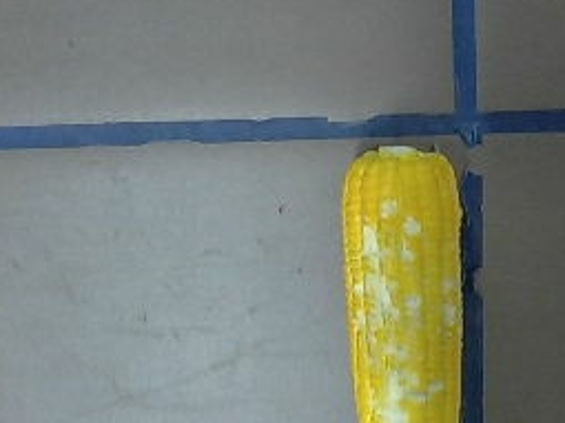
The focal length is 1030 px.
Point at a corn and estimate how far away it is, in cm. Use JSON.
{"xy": [399, 189], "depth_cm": 41.1}
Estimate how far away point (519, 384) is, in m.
0.48
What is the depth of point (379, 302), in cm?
42.1
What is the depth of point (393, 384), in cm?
42.5
